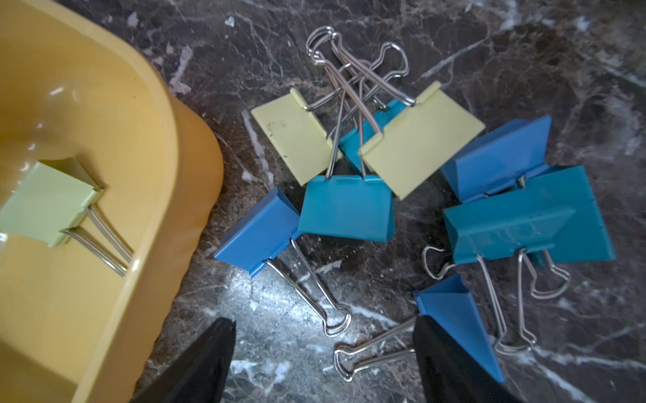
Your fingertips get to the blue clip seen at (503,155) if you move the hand 0.100 m to the right, 0.054 m up and 0.060 m forward.
